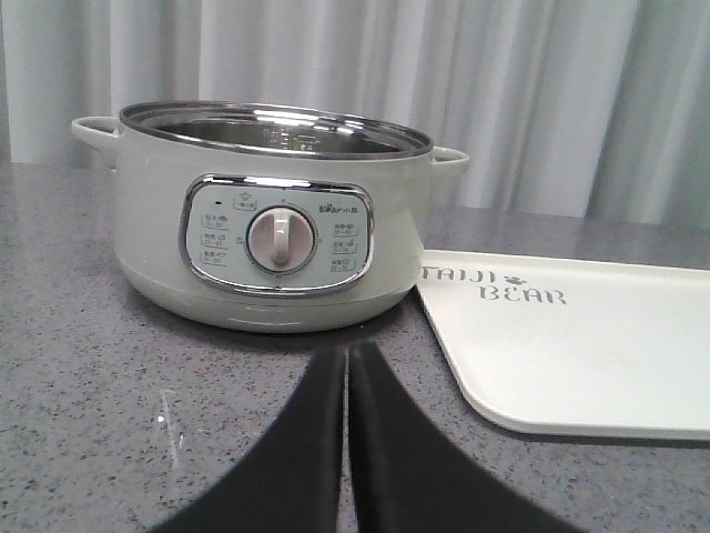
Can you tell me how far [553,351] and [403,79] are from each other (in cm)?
46.5

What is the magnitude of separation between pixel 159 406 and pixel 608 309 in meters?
0.37

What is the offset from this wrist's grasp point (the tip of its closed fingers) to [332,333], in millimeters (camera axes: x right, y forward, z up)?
(-7, 271, -33)

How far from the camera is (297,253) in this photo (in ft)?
1.06

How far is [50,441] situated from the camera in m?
0.27

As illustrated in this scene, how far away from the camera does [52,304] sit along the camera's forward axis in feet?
1.28

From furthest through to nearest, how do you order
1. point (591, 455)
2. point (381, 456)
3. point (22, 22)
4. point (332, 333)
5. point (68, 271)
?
point (22, 22) > point (68, 271) > point (332, 333) > point (591, 455) > point (381, 456)

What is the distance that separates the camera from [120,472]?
0.25m

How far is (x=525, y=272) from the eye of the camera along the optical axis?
538mm

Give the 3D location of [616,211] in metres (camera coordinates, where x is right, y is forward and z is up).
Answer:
(0.407, 0.824, 0.049)

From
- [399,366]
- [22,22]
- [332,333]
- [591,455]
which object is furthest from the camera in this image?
[22,22]

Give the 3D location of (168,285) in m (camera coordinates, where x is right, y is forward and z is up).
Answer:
(-0.110, 0.349, -0.026)

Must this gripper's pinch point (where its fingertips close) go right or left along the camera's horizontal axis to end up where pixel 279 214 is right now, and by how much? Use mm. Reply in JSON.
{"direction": "left", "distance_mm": 36}

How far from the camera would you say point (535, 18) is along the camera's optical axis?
0.73m

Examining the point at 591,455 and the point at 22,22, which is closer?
the point at 591,455

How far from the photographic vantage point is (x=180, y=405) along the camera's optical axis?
0.30 m

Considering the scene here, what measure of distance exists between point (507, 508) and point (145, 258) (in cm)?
32.8

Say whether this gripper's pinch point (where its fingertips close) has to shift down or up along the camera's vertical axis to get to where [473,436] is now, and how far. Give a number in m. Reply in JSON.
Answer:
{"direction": "down", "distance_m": 0.075}

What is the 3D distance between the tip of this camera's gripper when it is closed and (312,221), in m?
0.21

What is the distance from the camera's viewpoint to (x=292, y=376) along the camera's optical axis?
33.6 centimetres

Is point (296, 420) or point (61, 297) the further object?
point (61, 297)

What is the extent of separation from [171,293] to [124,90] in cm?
48.3

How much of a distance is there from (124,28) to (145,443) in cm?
60.8

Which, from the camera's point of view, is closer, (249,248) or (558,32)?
(249,248)

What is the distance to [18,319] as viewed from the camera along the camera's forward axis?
0.37 m

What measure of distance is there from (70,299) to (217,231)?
0.507ft

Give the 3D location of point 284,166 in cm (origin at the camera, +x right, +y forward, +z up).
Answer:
(-3.3, 31.8, 4.5)
